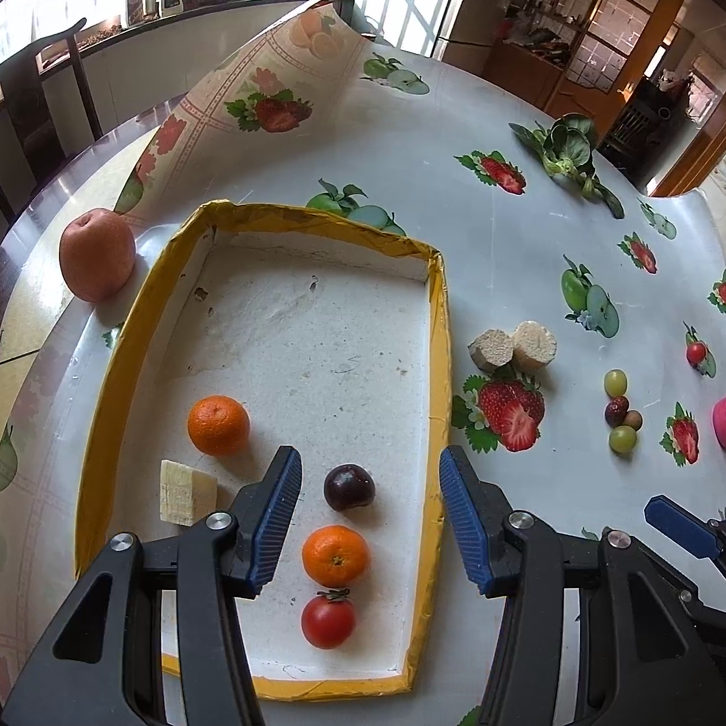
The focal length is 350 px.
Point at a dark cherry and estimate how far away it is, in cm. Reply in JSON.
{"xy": [349, 487], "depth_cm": 17.8}
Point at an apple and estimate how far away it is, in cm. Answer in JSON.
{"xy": [96, 253], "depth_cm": 18.4}
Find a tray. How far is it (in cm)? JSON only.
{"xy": [110, 383], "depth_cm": 15.2}
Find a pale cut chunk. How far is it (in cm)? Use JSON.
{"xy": [185, 493], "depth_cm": 15.1}
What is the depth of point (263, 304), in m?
0.237
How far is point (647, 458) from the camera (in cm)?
24.3
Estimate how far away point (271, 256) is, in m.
0.253
